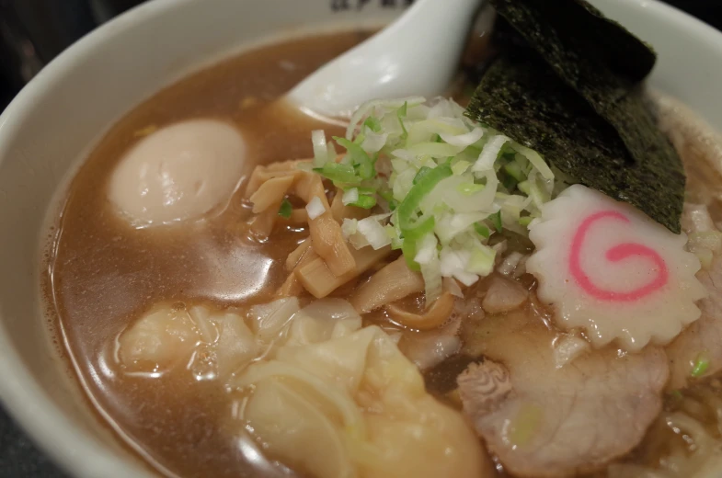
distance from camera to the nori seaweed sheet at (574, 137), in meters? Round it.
0.26m
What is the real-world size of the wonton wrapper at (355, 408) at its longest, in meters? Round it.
0.07m
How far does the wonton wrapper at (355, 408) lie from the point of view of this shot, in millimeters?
212mm
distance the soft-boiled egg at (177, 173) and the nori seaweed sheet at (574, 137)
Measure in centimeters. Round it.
13cm
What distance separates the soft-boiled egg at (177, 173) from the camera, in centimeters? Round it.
27cm
